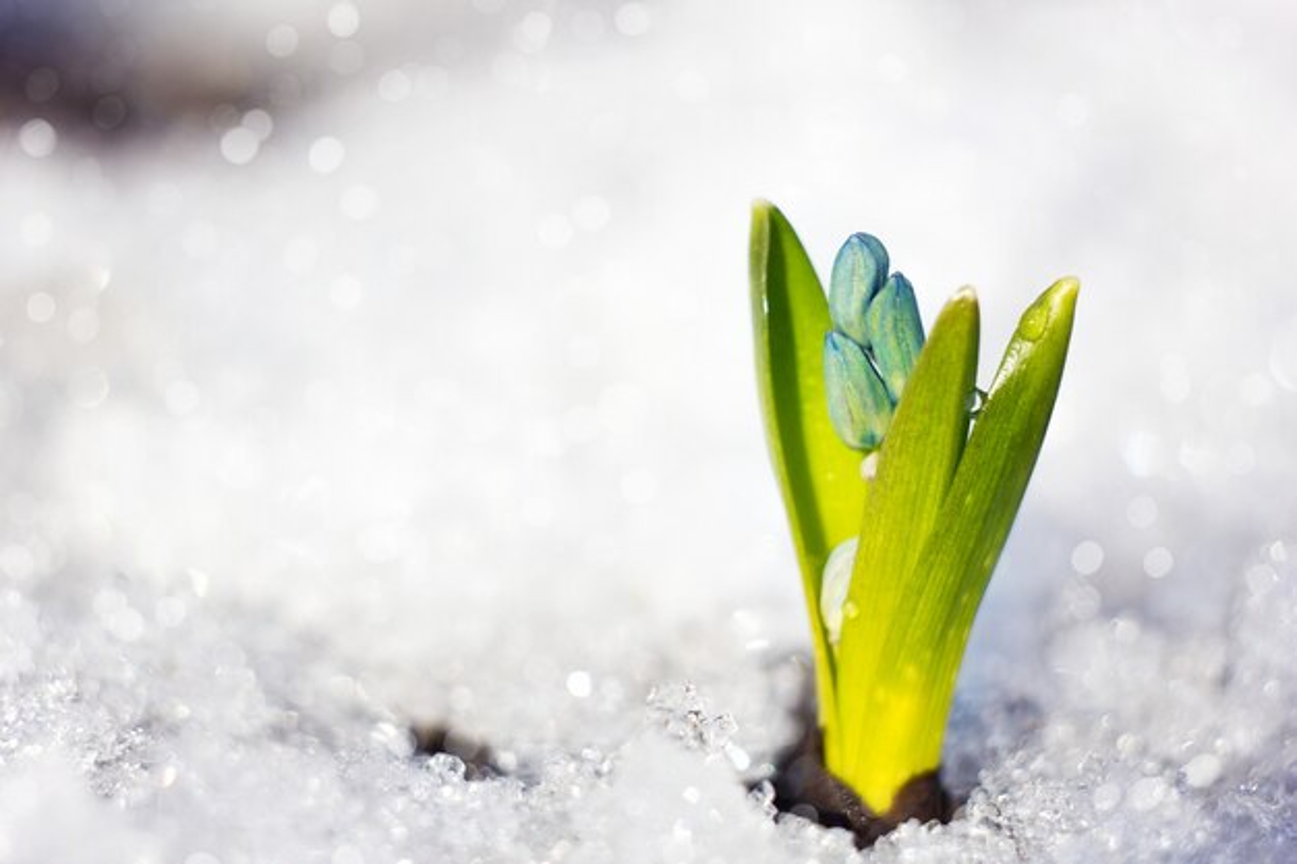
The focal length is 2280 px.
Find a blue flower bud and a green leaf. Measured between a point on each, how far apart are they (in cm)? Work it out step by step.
Blue flower bud: pixel (896, 332), depth ≈ 26.3 cm
Green leaf: pixel (800, 417), depth ≈ 28.6 cm
Difference in the image plane ≈ 1.3 cm
Depth difference = 28.6 - 26.3 = 2.3 cm
Total distance = sqrt(difference in the image plane^2 + depth difference^2) = sqrt(1.3^2 + 2.3^2) = 2.6 cm
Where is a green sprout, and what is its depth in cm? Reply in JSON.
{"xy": [891, 483], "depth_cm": 26.3}
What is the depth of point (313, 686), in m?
0.33
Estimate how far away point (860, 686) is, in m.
0.28
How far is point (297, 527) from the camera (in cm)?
36.9
